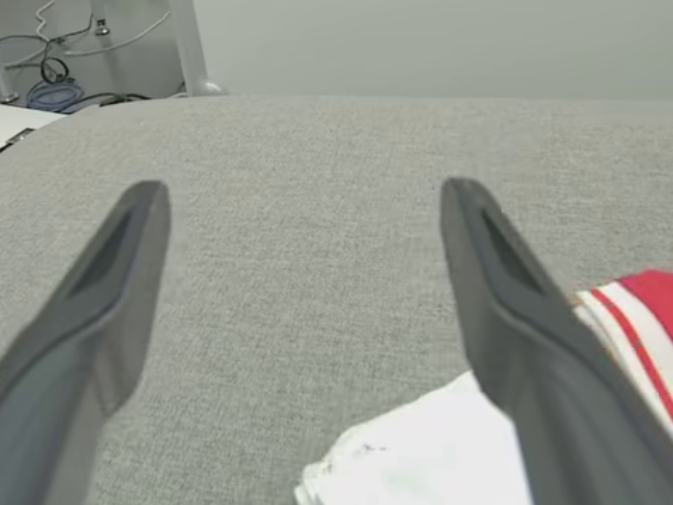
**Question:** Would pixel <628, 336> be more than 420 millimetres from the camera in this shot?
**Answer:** No

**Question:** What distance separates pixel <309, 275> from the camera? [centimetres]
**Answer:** 29.6 centimetres

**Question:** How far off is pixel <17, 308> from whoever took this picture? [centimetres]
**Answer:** 30.2 centimetres

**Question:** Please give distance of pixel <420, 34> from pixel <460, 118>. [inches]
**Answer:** 11.0 inches

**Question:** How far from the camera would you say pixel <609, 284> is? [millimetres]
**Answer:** 258 millimetres

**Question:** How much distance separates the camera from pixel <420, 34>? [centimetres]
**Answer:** 65.0 centimetres

